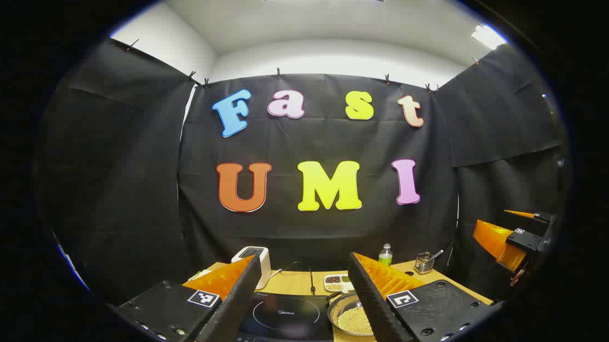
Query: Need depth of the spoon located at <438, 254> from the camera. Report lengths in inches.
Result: 20.1 inches.
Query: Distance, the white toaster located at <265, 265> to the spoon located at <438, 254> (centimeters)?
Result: 75.7 centimeters.
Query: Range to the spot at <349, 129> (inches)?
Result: 39.0 inches.
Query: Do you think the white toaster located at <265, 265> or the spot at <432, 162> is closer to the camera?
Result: The white toaster located at <265, 265>.
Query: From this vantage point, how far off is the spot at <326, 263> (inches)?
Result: 32.6 inches.
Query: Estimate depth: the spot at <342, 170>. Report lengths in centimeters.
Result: 94.8 centimeters.
